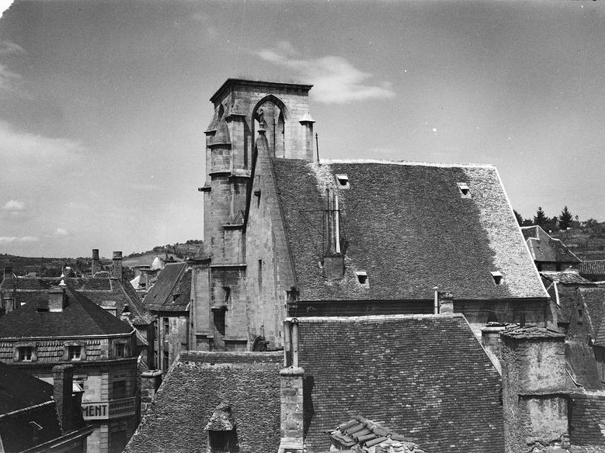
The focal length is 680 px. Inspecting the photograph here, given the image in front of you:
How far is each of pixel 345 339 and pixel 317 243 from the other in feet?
25.0

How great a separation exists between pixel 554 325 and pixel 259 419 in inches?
571

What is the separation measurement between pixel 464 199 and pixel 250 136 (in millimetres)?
10685

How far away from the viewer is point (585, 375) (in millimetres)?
36946

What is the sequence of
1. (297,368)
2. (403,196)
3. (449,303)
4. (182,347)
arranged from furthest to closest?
1. (182,347)
2. (403,196)
3. (449,303)
4. (297,368)

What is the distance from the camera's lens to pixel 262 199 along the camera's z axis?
2692cm

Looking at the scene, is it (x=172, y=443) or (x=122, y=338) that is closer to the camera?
(x=172, y=443)

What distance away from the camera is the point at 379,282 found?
24.8 metres

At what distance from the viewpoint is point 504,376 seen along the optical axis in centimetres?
1522

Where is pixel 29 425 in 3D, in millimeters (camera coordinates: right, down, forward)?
(-9566, 6990, 23713)

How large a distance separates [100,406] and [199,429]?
725 inches

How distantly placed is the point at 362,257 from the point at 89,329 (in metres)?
17.3

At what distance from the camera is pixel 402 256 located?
25.9 metres

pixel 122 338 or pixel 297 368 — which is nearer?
pixel 297 368

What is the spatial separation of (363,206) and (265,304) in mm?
5506

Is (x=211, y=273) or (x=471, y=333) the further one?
(x=211, y=273)

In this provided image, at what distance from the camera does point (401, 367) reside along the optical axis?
1730 cm

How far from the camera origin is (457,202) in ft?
94.1

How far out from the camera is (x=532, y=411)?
1432 centimetres

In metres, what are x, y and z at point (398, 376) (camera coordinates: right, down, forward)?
(2.42, 3.78, 17.02)

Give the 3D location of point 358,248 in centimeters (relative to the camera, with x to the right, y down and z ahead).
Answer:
(211, 84, 2555)

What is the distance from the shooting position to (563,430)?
14238 millimetres

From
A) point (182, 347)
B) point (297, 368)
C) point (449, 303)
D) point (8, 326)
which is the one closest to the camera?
point (297, 368)
